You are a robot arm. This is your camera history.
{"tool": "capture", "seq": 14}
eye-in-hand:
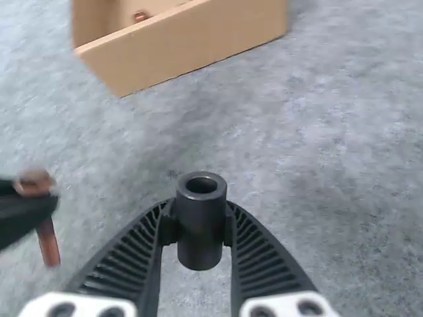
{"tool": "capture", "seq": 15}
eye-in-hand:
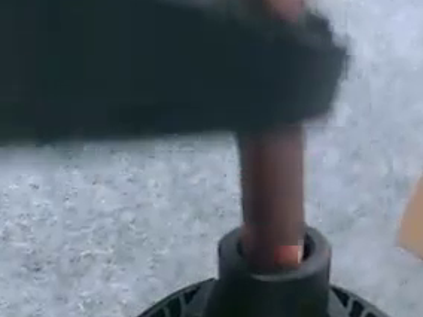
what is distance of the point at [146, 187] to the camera Looks like 13.0 inches.
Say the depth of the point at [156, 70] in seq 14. About 11.4 inches.
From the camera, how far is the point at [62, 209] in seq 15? Around 12.3 inches.
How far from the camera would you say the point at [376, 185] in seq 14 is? 8.4 inches from the camera.
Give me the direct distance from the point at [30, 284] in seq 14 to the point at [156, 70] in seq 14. roughly 8.6 inches
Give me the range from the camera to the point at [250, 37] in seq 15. I'd say 3.1 inches.
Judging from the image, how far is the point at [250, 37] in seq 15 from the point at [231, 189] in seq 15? 10.1 inches or so.
